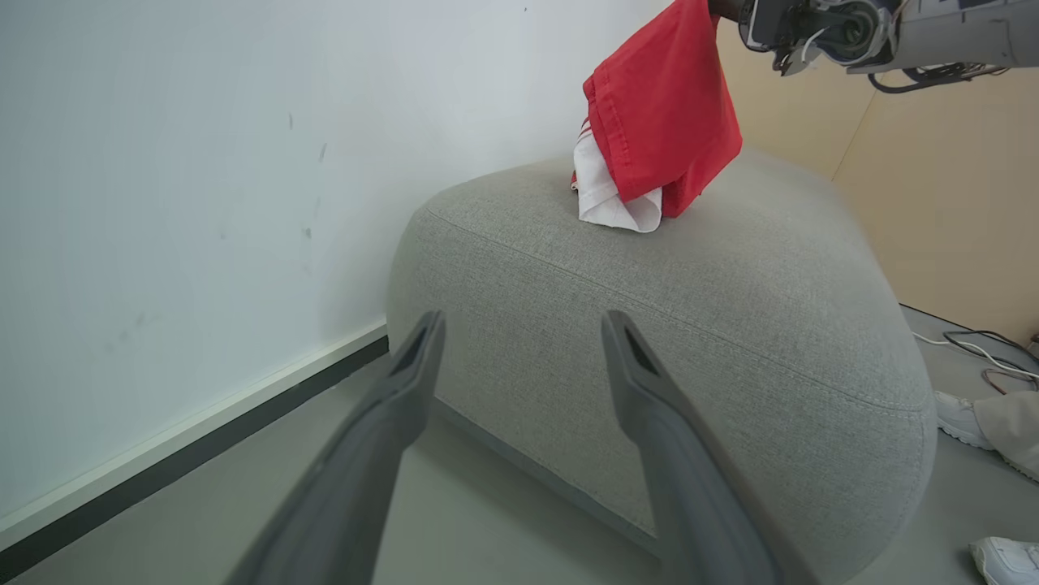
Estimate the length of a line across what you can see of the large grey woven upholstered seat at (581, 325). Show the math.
True size ≈ 51.6 cm
Edges: (388, 286), (932, 397)
Size in pixels = √((932 - 388)² + (397 - 286)²) = 555 px
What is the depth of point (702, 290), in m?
0.339
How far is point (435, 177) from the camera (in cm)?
61.4
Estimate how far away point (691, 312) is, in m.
0.328
